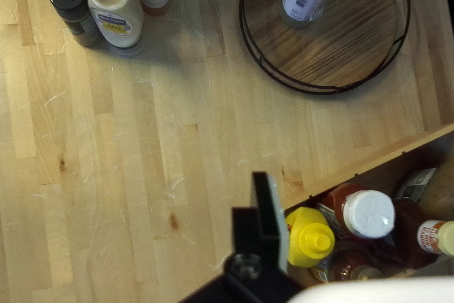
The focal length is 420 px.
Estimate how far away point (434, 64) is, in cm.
64.3
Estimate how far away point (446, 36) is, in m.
0.65
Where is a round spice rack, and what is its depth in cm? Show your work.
Location: (324, 57)
Edge pixels: (241, 32), (407, 32)
Apparent size = 407 - 241 = 166 px
Real size ≈ 24.5 cm
Distance from the camera = focal length * real size / apparent size = 420 * 24.5 / 166 = 62.0 cm
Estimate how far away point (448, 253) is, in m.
0.43
